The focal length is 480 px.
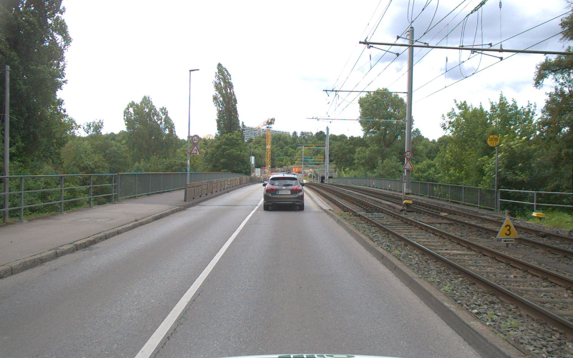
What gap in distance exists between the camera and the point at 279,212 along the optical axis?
19.5m

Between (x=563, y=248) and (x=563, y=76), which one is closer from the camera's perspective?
(x=563, y=248)

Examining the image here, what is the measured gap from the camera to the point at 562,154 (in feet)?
65.9

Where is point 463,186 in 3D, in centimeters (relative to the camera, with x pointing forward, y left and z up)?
(2591, -928, -52)

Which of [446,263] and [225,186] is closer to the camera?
[446,263]

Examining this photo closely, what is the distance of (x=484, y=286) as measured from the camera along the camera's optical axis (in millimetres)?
7199

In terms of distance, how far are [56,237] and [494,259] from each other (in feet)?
31.1

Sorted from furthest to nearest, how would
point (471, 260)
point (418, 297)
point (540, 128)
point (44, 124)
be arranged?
point (540, 128)
point (44, 124)
point (471, 260)
point (418, 297)

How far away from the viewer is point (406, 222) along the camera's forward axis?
55.9ft

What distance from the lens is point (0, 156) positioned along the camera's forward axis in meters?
15.2

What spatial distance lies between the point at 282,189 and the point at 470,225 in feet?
24.6

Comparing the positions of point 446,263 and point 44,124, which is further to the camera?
point 44,124

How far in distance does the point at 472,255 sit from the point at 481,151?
1627cm

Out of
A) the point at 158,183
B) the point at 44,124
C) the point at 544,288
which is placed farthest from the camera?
the point at 158,183

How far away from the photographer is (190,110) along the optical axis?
1413 inches

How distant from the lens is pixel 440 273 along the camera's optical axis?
8.08 metres

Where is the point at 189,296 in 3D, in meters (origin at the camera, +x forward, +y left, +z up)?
(6.14, 1.30, -1.47)

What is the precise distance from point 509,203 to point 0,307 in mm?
21513

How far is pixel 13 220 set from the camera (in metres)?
14.1

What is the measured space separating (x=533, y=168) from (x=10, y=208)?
2026 centimetres

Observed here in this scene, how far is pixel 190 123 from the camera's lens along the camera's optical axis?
3573 cm

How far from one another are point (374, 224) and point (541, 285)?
730 cm

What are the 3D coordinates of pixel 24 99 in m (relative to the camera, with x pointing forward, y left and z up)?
(18.11, 10.05, 2.74)
